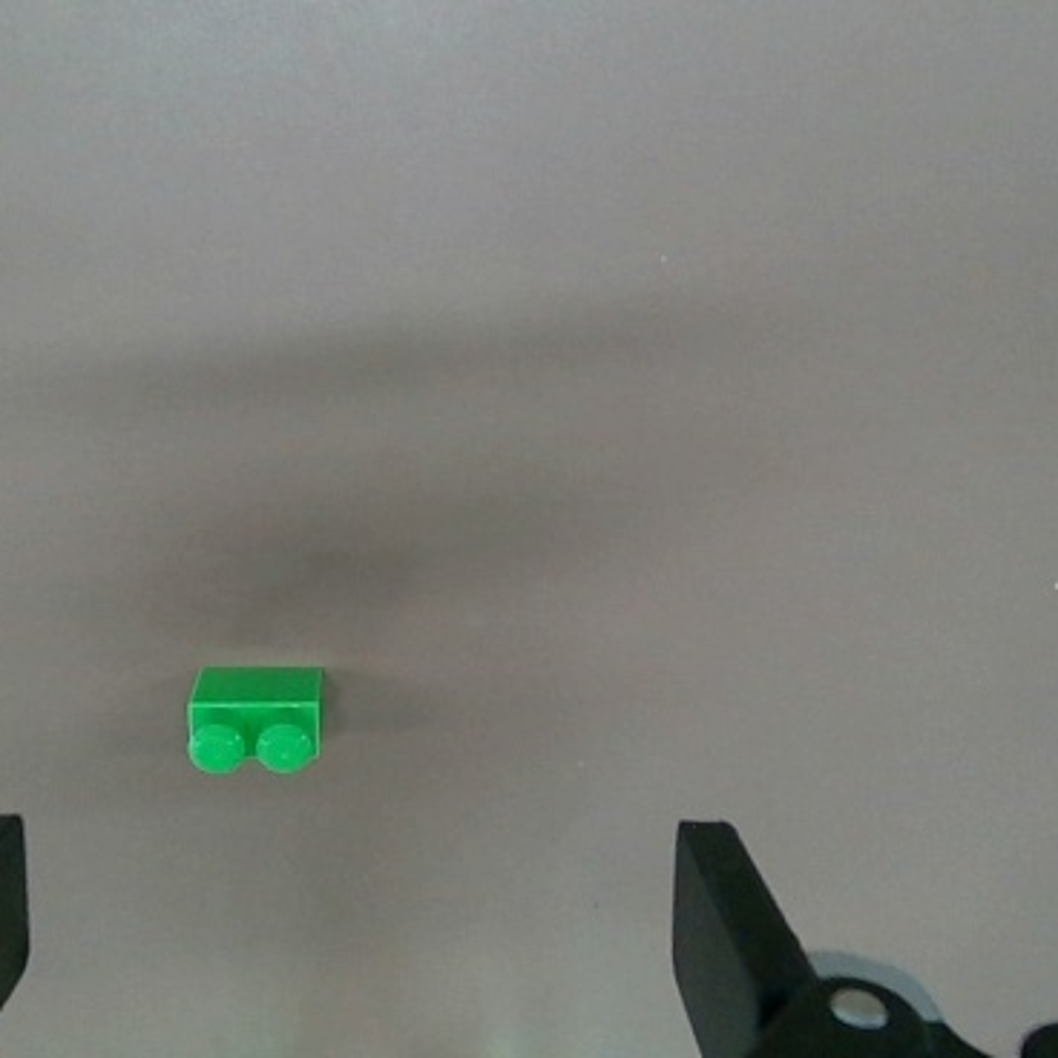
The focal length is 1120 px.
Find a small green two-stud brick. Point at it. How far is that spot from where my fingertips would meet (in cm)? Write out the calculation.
Where the fingertips would meet: pixel (355, 847), depth: about 16.4 cm
Small green two-stud brick: pixel (248, 714), depth: about 54.5 cm
Ahead = object depth - fingertip depth = 54.5 - 16.4 = 38.1 cm
Right of the fingertips: about -7.6 cm
Down from the fingertips: about 7.9 cm
Distance = sqrt(ahead^2 + right^2 + down^2) = sqrt(38.1^2 + (-7.6)^2 + 7.9^2) = 39.6 cm
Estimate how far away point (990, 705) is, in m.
0.602
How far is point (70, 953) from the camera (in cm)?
61.2
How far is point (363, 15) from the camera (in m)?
0.491
